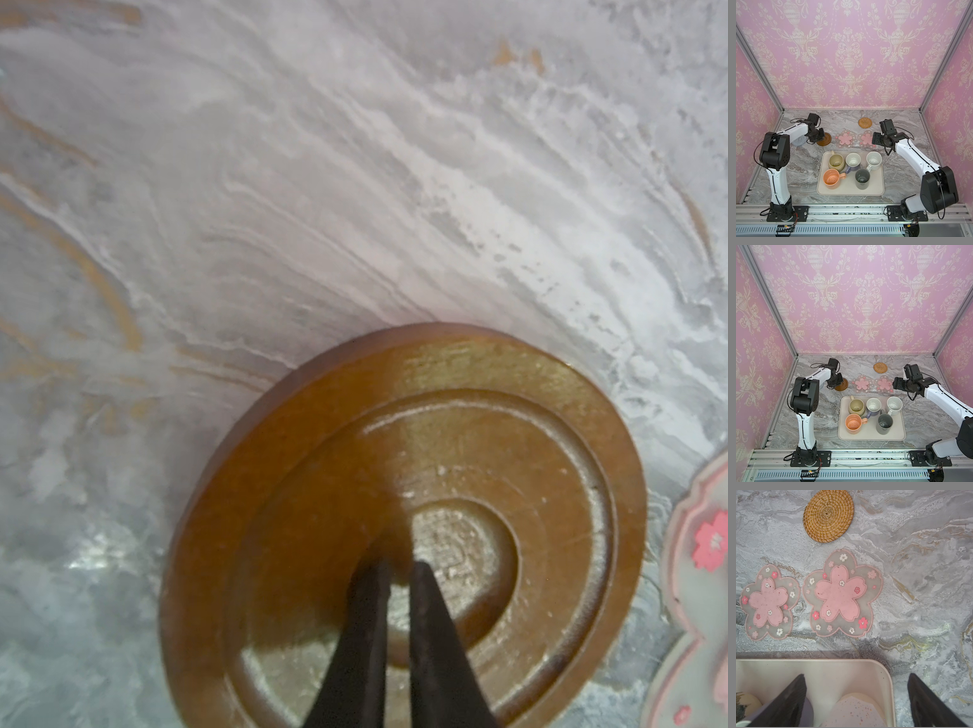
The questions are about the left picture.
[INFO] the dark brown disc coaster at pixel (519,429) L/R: Right
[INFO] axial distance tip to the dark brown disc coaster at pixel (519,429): 0.01 m
